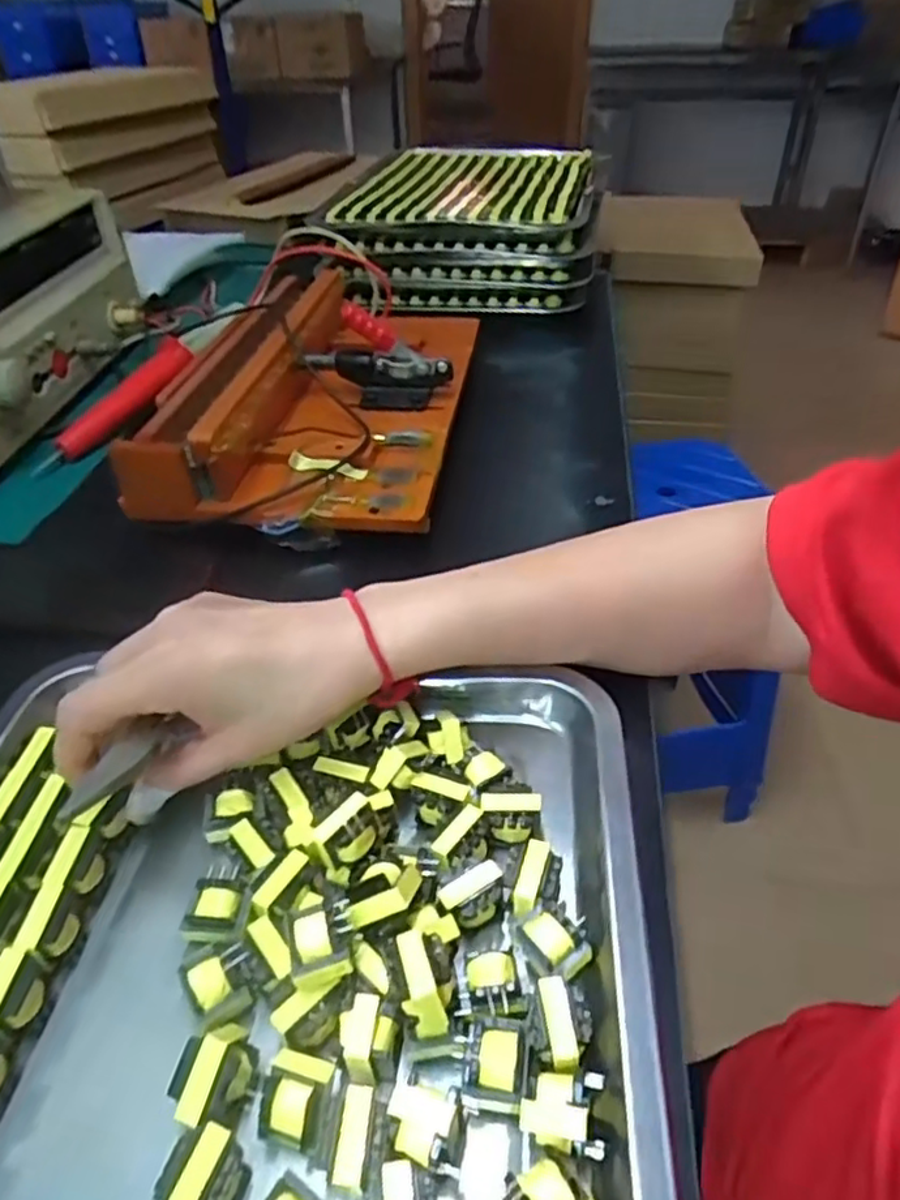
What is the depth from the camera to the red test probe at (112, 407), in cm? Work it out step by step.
Edges: (40, 476), (186, 345)
Real span across the line of sight ≈ 16.4 cm
Span in pixels = sqrt((186 - 40)^2 + (476 - 345)^2) = 196 px
Focal length ≈ 740 px
Distance from the camera = focal length * real span / span in pixels = 740 * 16.4 / 196 = 61.9 cm
